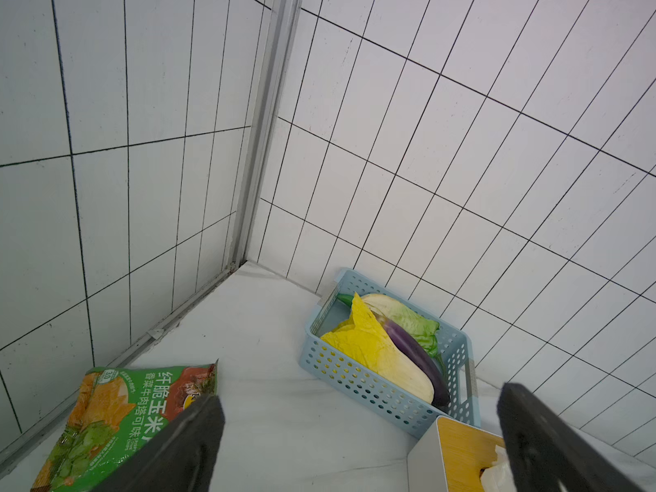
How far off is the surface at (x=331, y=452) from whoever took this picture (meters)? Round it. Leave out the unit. 0.38
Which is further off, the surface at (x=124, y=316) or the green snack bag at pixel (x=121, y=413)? surface at (x=124, y=316)
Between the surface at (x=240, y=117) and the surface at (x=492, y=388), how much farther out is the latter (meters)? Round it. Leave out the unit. 0.10
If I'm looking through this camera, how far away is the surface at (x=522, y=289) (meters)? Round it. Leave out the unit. 0.51
